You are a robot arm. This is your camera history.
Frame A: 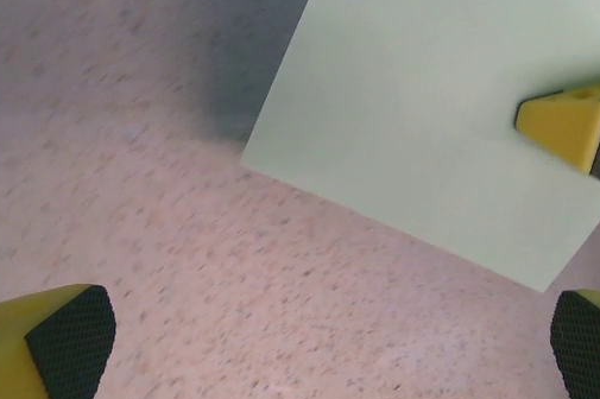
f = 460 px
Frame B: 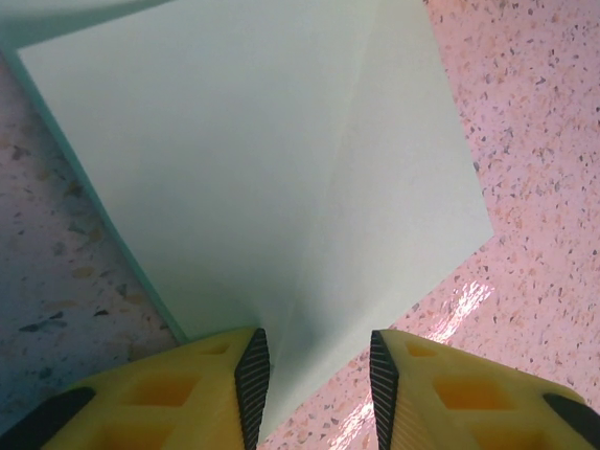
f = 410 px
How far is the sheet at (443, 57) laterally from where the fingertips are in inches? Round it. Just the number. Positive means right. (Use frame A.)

2

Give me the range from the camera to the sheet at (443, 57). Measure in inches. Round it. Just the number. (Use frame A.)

8

